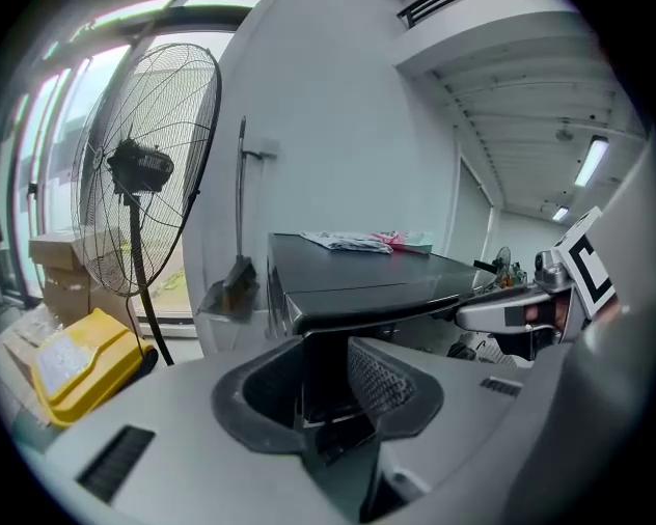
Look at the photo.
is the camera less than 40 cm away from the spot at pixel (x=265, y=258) No.
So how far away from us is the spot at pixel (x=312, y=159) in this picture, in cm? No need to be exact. ~75 cm.
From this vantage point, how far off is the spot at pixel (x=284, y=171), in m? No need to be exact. ~0.71 m.
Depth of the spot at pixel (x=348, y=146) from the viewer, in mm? ~820 mm.
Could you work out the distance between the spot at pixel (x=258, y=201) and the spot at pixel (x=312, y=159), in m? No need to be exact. ~0.37 m.
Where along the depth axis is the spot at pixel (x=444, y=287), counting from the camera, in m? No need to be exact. ~0.19 m.
